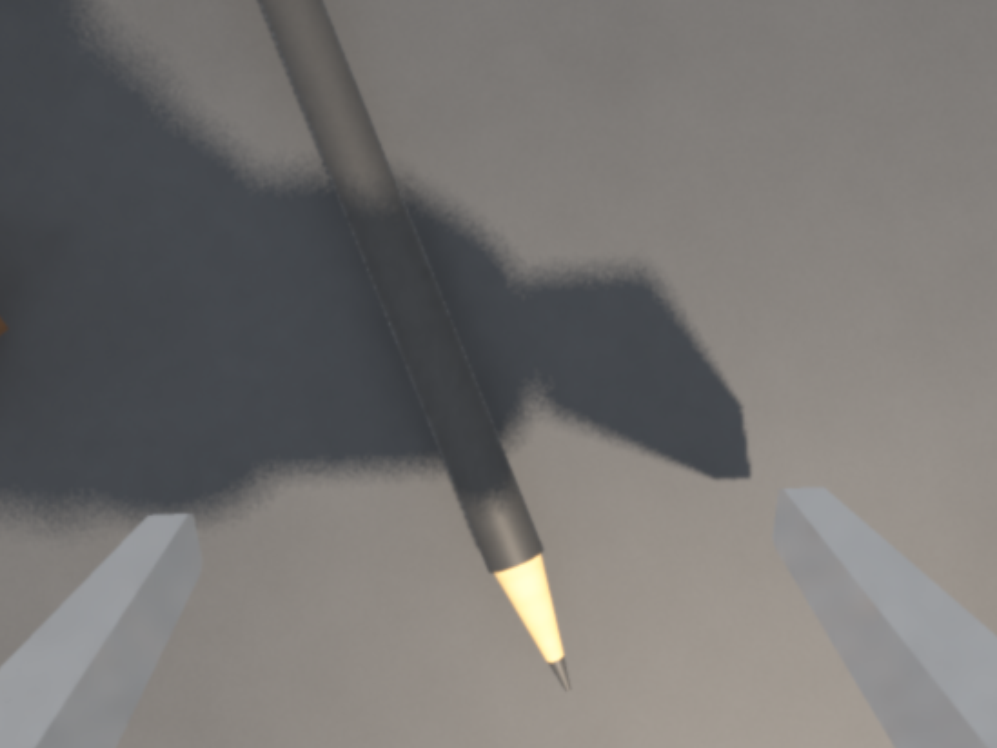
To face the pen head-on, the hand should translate 1.3 cm left and 3.2 cm up.
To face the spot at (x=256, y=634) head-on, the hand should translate 4.0 cm left and 2.7 cm down.
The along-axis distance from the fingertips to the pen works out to 2.1 cm.
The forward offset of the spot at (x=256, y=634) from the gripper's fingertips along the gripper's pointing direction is 0.7 cm.
